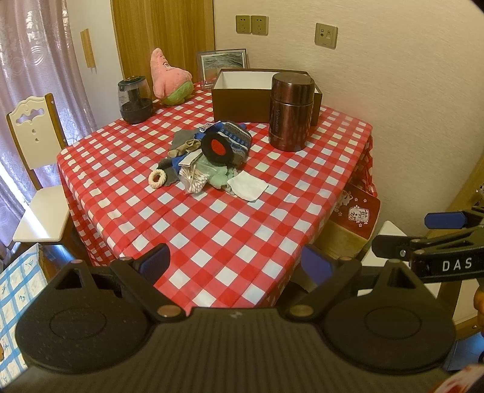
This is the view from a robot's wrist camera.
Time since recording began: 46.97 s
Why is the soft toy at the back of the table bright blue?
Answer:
It's mostly pink, not blue.
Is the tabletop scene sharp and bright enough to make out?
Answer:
Yes, the tabletop is brightly lit and mostly in clear focus.
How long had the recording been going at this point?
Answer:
46.97 s
How wide is the white folded cloth located at column 247, row 188, for grasping purposes? Reply in plain English.
Answer:
Something like 75 mm.
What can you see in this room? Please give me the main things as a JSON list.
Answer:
["table with checked tablecloth", "chair", "curtain", "pink plush toy", "dark jar", "tall brown canister", "open box", "pile of mixed items", "picture frame", "wall outlets", "black gripper"]
